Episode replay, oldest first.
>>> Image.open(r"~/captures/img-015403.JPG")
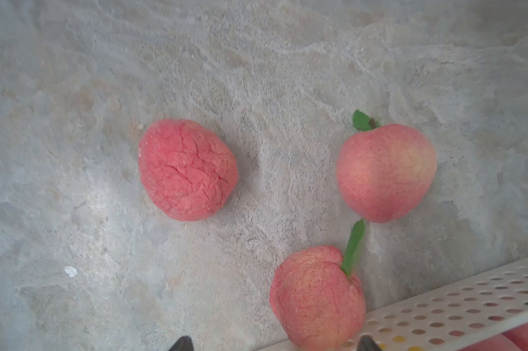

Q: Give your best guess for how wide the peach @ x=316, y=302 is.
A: 61 millimetres
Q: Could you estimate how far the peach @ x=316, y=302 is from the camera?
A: 153 millimetres
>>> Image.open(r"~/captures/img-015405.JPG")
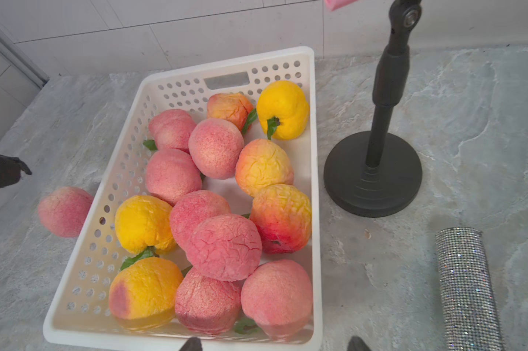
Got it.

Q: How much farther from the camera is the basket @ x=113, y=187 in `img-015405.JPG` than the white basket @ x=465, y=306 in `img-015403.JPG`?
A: 134 millimetres
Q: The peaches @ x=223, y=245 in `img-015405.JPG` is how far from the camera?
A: 206 millimetres
